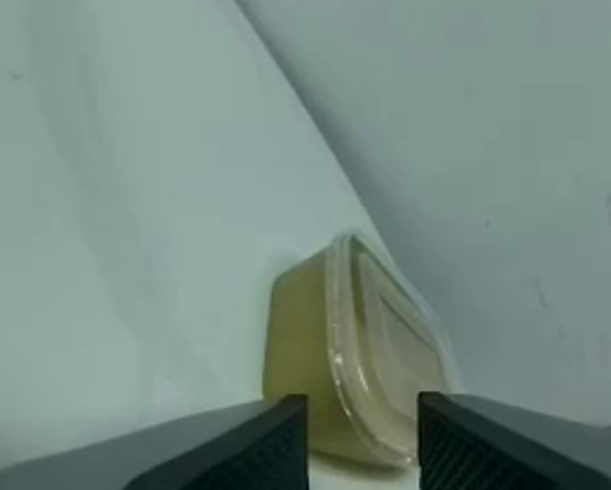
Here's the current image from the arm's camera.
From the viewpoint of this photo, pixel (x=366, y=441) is 13.0 centimetres away.
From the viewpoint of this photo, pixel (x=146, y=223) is 14.4 centimetres away.
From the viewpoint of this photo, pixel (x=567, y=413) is 71.4 centimetres away.
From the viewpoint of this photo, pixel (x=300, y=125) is 33.5 centimetres away.
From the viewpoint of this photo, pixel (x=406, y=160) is 40.0 centimetres away.
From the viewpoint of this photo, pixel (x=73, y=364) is 9.9 centimetres away.
